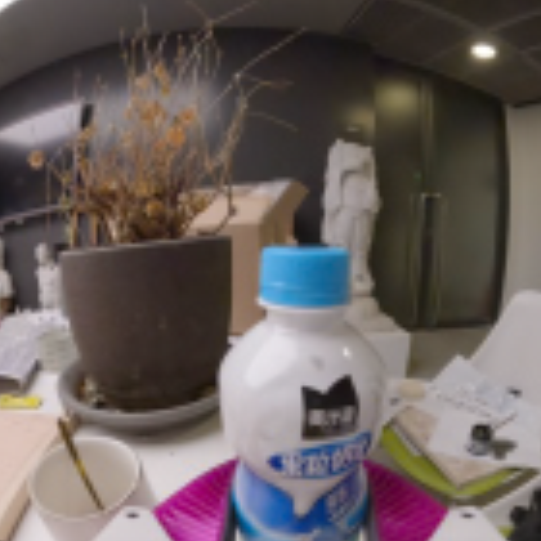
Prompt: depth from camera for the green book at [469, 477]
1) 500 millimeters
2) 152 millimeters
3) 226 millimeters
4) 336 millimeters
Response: 1) 500 millimeters

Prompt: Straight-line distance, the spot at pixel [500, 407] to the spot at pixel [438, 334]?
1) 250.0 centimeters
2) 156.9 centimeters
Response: 1) 250.0 centimeters

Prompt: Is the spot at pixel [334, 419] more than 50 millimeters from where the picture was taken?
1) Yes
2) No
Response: 1) Yes

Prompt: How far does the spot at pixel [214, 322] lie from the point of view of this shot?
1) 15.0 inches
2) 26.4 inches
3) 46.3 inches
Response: 1) 15.0 inches

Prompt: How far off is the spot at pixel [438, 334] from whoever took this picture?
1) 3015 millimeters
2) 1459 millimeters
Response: 1) 3015 millimeters

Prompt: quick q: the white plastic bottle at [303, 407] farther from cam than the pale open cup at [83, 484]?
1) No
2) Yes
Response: 1) No

